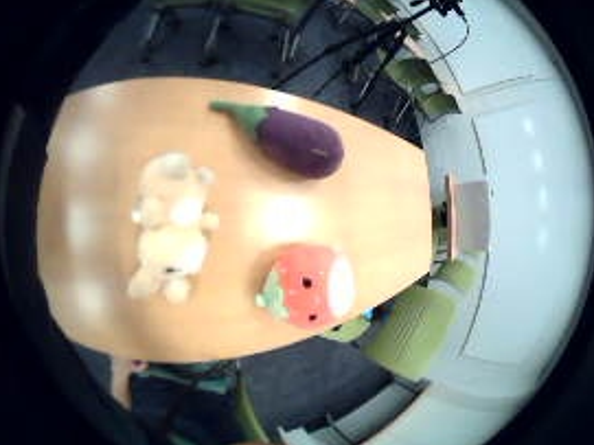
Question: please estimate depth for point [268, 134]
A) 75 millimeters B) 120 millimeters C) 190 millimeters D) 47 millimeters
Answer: C

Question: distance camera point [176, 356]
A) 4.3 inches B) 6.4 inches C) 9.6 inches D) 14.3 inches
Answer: B

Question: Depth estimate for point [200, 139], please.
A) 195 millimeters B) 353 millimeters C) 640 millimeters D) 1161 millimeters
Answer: A

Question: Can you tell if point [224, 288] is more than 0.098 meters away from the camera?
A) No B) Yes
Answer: B

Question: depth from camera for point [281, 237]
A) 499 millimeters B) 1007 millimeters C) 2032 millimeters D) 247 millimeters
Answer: D

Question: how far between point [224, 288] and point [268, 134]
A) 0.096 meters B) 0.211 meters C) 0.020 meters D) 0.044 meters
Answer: B

